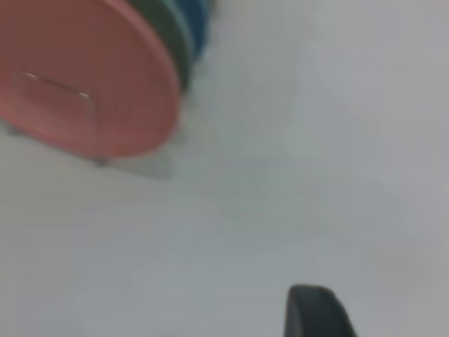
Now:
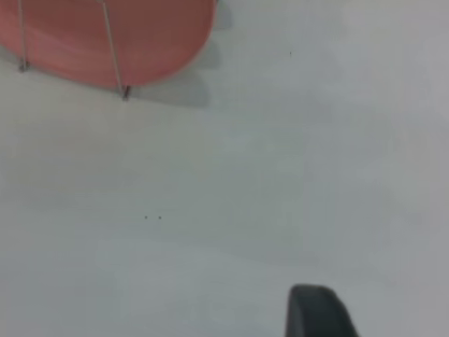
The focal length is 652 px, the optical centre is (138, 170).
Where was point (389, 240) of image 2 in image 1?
hidden
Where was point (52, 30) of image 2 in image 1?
[41, 105]
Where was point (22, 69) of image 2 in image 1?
[11, 133]
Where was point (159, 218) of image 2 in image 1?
[122, 276]
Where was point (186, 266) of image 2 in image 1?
[142, 320]
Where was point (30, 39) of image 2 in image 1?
[21, 110]
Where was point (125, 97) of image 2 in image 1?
[100, 165]
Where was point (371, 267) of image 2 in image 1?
hidden
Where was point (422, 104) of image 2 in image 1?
[351, 190]
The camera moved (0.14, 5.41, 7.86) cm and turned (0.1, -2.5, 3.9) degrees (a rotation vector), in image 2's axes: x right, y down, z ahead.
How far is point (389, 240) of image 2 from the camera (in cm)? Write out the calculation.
In image 1: hidden, so can't triangulate
Estimated depth ≈ 44.6 cm
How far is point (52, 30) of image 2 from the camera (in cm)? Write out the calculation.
In image 1: (41, 105)
Lens distortion: small
Corrected for the turn = (41, 105) rotated by (-0.1, 2.5, -3.9) degrees = (66, 112)
Disparity in y = 112 - 30 = 82 px
Pixels from centre = 112 - 170 = -58 px
Depth = (focal length × move down - pixels from centre × move ahead) / disparity = (652 × 5.41 - (-58) × 7.86) / 82 = (3527.32 - (-455.88)) / 82 = 3983.2 / 82 = 48.6 cm
